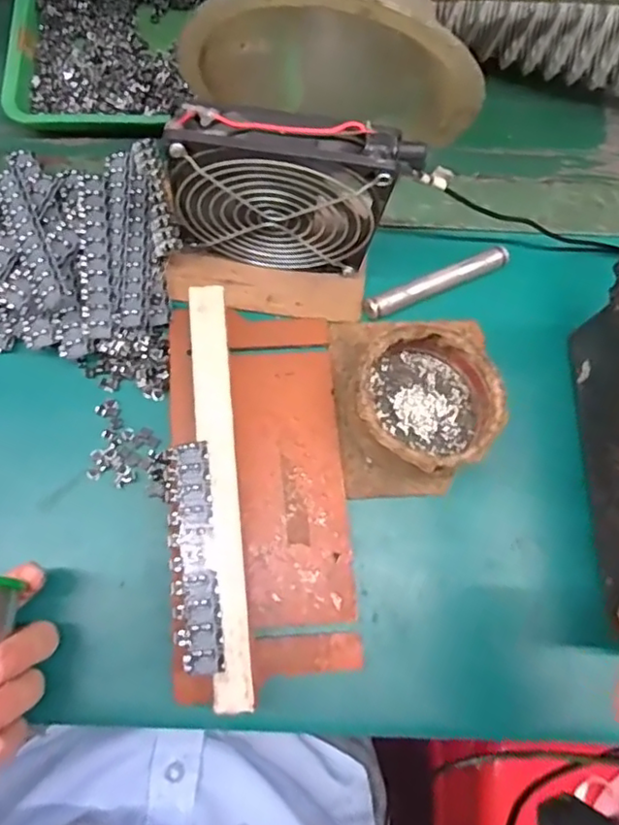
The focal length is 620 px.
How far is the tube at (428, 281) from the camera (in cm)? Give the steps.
Edge pixels: (364, 313), (509, 253)
True size ≈ 10.3 cm
Size in pixels = √((509 − 364)² + (313 − 253)²) = 157 px
Distance from the camera = focal length × true size / size in pixels = 620 × 10.3 / 157 = 40.7 cm
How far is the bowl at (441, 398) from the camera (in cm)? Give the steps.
Edge pixels: (431, 322), (431, 473)
True size ≈ 8.8 cm
Size in pixels = 473 − 322 = 151 px
Distance from the camera = focal length × true size / size in pixels = 620 × 8.8 / 151 = 36.1 cm
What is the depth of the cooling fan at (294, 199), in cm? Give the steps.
Edge pixels: (163, 139), (423, 167)
True size ≈ 15.3 cm
Size in pixels = √((423 − 163)² + (167 − 139)²) = 262 px
Distance from the camera = focal length × true size / size in pixels = 620 × 15.3 / 262 = 36.2 cm
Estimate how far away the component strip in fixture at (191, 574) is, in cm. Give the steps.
Edge pixels: (184, 444), (200, 676)
True size ≈ 11.6 cm
Size in pixels = √((200 − 184)² + (676 − 444)²) = 233 px
Distance from the camera = focal length × true size / size in pixels = 620 × 11.6 / 233 = 30.9 cm
